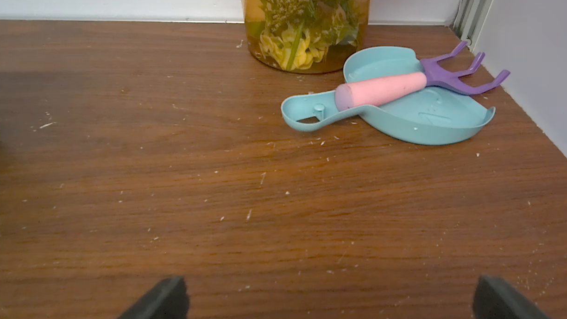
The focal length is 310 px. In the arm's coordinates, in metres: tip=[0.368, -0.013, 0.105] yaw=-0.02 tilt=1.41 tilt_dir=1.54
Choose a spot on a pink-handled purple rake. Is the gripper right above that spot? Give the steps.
Pink-handled purple rake: at (389, 87)
Spot straight below the gripper: below the image
Error right in the image ≈ 0.061 m
Error up in the image ≈ 0.206 m
Image right, in the arm's axes = (cos(yaw), sin(yaw)) = (cos(-0.02), sin(-0.02)) = (1.000, -0.020)
Image up, in the arm's axes = (-sin(yaw), cos(yaw)) = (0.020, 1.000)
Move = error right × image right + error up × image up = 0.061 × (1.000, -0.020) + 0.206 × (0.020, 1.000) = (0.065, 0.205) m
Goal = tip + move = (0.368, -0.013) + (0.065, 0.205) = (0.433, 0.192) m
Length of the move = √(0.065² + 0.205²) = 0.215 m
Lined up (within 0.02 m)? 0.215 ≥ 0.02, so no
